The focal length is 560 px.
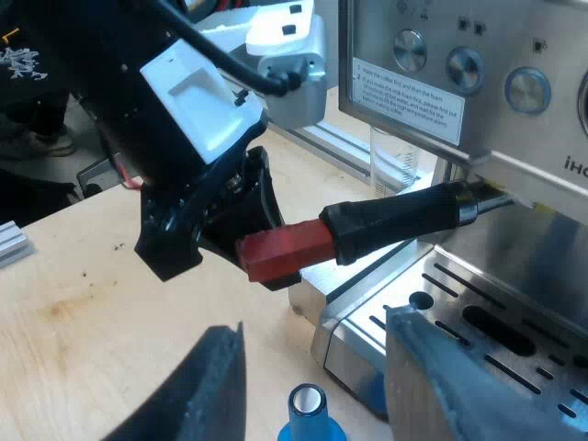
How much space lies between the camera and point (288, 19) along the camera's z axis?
0.794ft

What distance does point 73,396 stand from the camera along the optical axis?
1.482 ft

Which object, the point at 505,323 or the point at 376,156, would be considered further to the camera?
the point at 376,156

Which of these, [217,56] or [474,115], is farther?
[474,115]

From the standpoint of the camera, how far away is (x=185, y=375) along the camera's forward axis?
9.8 centimetres

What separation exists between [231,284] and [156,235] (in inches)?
12.14

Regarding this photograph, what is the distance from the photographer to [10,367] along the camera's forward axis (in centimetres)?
47.8

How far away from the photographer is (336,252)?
291 millimetres

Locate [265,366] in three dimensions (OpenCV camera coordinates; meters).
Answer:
(-0.030, 0.112, 0.465)

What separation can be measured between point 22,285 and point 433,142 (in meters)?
0.445

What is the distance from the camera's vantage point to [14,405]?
0.449 m

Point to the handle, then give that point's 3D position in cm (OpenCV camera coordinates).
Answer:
(394, 220), at (4.9, -0.5, 29.6)

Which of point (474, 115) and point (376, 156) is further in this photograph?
point (376, 156)

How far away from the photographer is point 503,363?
39.0 centimetres

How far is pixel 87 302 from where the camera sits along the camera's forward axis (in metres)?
0.530

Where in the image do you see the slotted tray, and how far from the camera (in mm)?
[542,363], 389 mm

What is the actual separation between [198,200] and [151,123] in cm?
4.2

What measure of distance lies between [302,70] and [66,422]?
1.130 ft

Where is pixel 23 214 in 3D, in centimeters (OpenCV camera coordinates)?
(-84.2, -4.9, 170.9)

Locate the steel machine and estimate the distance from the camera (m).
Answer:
(433, 55), 0.258 m
